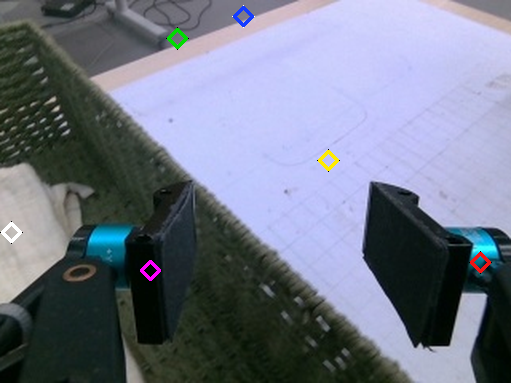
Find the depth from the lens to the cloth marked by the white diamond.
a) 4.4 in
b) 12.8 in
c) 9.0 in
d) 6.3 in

c

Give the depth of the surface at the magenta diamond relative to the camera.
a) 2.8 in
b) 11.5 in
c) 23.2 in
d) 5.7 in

a

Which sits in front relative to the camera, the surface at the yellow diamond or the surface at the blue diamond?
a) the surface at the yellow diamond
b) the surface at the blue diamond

a

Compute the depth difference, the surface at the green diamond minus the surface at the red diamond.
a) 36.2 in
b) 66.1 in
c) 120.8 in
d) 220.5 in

b

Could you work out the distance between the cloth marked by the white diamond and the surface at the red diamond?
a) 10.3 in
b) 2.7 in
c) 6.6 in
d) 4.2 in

a

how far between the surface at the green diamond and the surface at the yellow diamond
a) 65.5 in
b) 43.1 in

a

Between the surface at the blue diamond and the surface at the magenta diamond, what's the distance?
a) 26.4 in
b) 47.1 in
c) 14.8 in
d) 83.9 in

d

